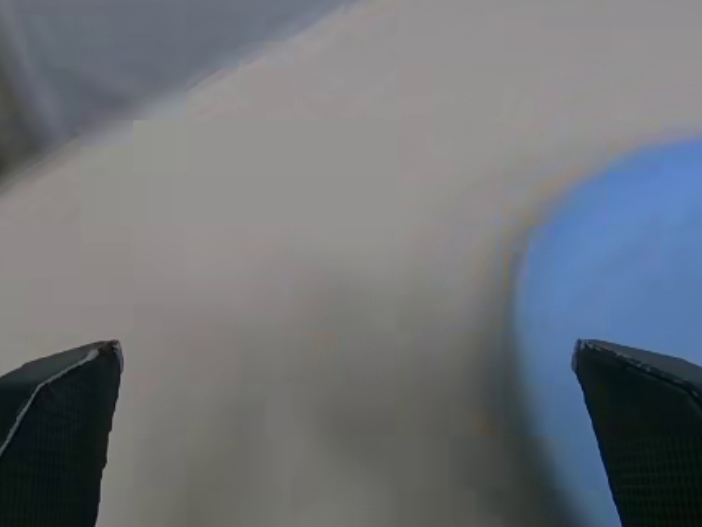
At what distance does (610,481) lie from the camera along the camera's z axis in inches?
3.80

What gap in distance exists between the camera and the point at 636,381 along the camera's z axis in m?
0.086

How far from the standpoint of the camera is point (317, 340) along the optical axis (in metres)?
0.198

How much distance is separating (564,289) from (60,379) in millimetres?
166

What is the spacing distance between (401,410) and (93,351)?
0.343 feet

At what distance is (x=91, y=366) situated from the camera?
0.283 ft

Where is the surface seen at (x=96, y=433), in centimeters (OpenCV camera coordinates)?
(-3.5, 2.4, 8.6)

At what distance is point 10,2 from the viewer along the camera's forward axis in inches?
32.79

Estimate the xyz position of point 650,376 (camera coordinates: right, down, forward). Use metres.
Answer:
(0.037, 0.014, 0.083)

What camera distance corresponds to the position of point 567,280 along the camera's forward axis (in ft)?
0.688

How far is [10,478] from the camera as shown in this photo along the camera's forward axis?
0.062m

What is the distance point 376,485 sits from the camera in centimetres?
16.0

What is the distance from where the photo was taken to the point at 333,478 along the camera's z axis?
16.1 centimetres

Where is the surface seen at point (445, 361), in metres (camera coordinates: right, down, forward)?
(0.027, 0.029, 0.191)

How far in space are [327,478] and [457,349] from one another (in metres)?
0.057
